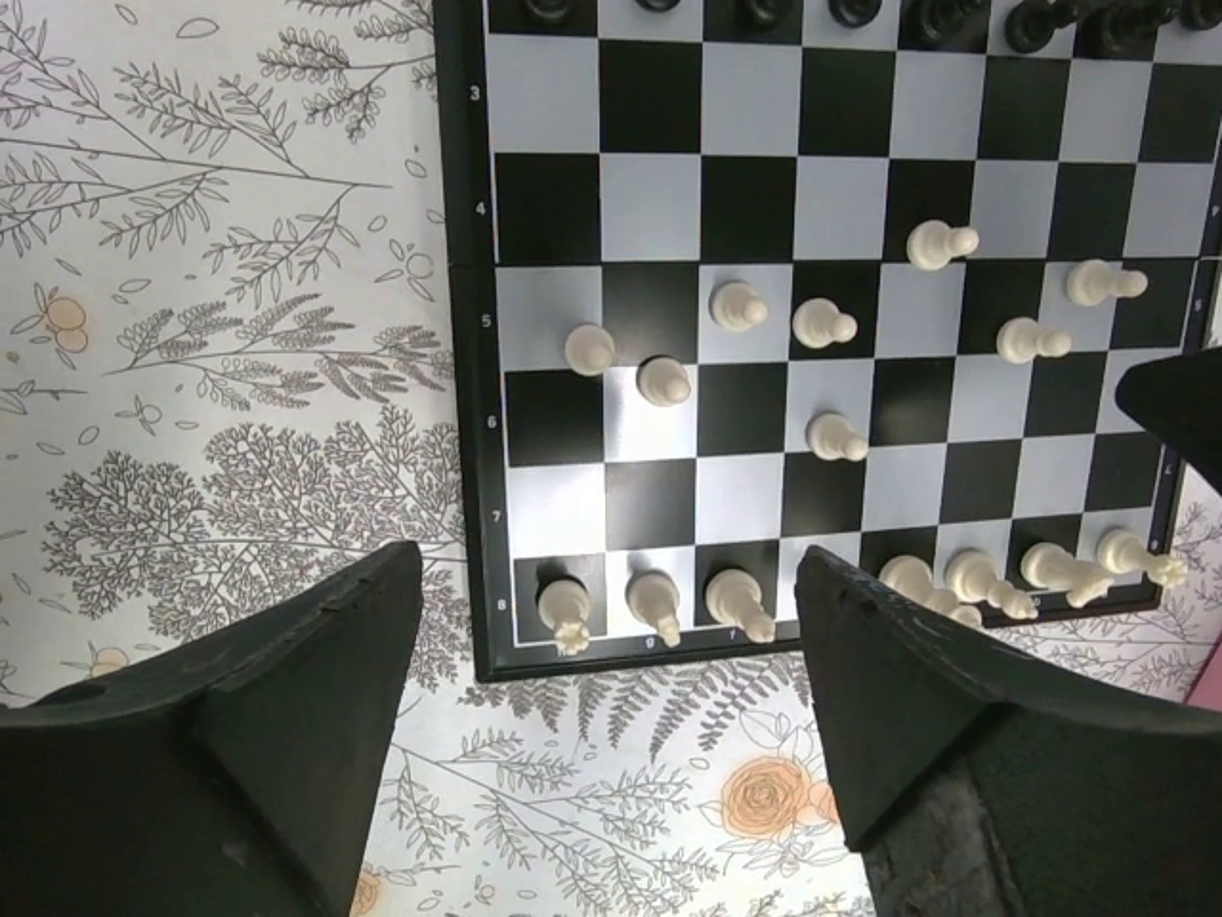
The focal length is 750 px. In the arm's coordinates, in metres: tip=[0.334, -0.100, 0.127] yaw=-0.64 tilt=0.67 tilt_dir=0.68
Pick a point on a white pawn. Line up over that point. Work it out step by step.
White pawn: pixel (821, 325)
Where the gripper would land: (548, 458)
Gap right in the image ~ 0.087 m
Gap up in the image ~ 0.044 m
Image right, in the arm's axes = (cos(yaw), sin(yaw)) = (cos(-0.64), sin(-0.64)) = (0.802, -0.597)
Image up, in the arm's axes = (-sin(yaw), cos(yaw)) = (0.597, 0.802)
Move = gap right * image right + gap up * image up = 0.087 * (0.802, -0.597) + 0.044 * (0.597, 0.802) = (0.096, -0.017) m
Target = tip + move = (0.334, -0.100) + (0.096, -0.017) = (0.430, -0.117) m
Distance to move = sqrt(0.096**2 + (-0.017)**2) = 0.097 m
Already lined up (within 0.02 m)? 0.097 >= 0.02, so no
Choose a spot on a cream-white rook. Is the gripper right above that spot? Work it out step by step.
Cream-white rook: pixel (732, 593)
Where the gripper would land: (548, 458)
Gap right in the image ~ 0.063 m
Gap up in the image ~ -0.048 m
Image right, in the arm's axes = (cos(yaw), sin(yaw)) = (cos(-0.64), sin(-0.64)) = (0.802, -0.597)
Image up, in the arm's axes = (-sin(yaw), cos(yaw)) = (0.597, 0.802)
Move = gap right * image right + gap up * image up = 0.063 * (0.802, -0.597) + (-0.048) * (0.597, 0.802) = (0.022, -0.076) m
Target = tip + move = (0.334, -0.100) + (0.022, -0.076) = (0.356, -0.176) m
Distance to move = sqrt(0.022**2 + (-0.076)**2) = 0.079 m
Lined up (within 0.02 m)? 0.079 >= 0.02, so no
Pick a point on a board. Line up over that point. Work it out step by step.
Board: pixel (642, 161)
Where the gripper would land: (548, 458)
Gap right in the image ~ 0.029 m
Gap up in the image ~ 0.093 m
Image right, in the arm's axes = (cos(yaw), sin(yaw)) = (cos(-0.64), sin(-0.64)) = (0.802, -0.597)
Image up, in the arm's axes = (-sin(yaw), cos(yaw)) = (0.597, 0.802)
Move = gap right * image right + gap up * image up = 0.029 * (0.802, -0.597) + 0.093 * (0.597, 0.802) = (0.079, 0.057) m
Target = tip + move = (0.334, -0.100) + (0.079, 0.057) = (0.413, -0.043) m
Distance to move = sqrt(0.079**2 + 0.057**2) = 0.097 m
Already lined up (within 0.02 m)? 0.097 >= 0.02, so no
